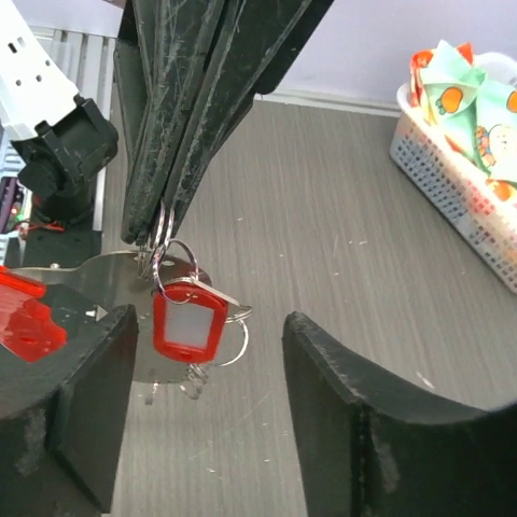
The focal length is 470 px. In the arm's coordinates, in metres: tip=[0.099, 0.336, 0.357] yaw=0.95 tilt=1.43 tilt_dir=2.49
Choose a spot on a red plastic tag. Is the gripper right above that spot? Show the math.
Red plastic tag: at (190, 321)
Where the gripper would land: (207, 320)
Offset right in the image ≈ -0.006 m
Offset up in the image ≈ 0.001 m
Image right, in the arm's axes = (cos(yaw), sin(yaw)) = (cos(0.95), sin(0.95)) = (0.582, 0.813)
Image up, in the arm's axes = (-sin(yaw), cos(yaw)) = (-0.813, 0.582)
Move = offset right · image right + offset up · image up = -0.006 · (0.582, 0.813) + 0.001 · (-0.813, 0.582) = (-0.004, -0.004) m
New position = tip + move = (0.099, 0.336) + (-0.004, -0.004) = (0.095, 0.332) m
Length of the move = √((-0.004)² + (-0.004)²) = 0.006 m
Lined up (within 0.02 m)? 0.006 < 0.02, so yes
